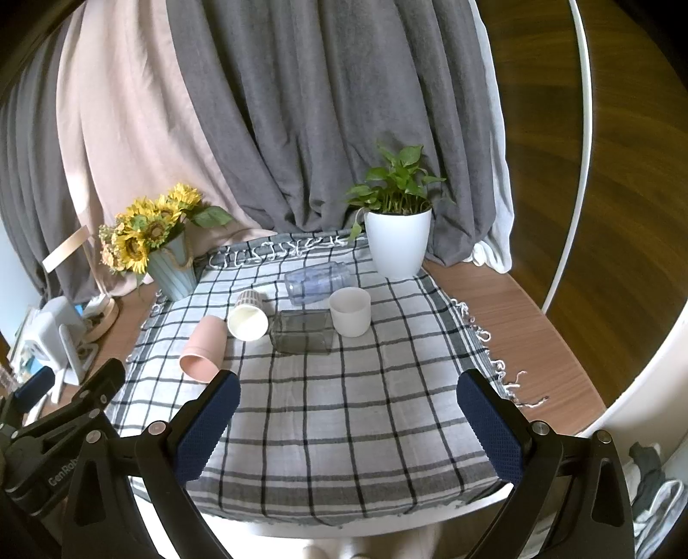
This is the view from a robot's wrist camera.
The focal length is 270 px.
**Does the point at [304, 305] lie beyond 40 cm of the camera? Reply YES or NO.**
YES

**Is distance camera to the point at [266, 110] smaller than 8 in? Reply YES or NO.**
NO

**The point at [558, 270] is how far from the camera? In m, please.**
~0.387 m

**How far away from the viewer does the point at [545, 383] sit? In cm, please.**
~32.3 cm

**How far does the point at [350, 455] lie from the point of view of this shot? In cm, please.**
~29.1 cm

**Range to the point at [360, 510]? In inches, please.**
~9.1 in

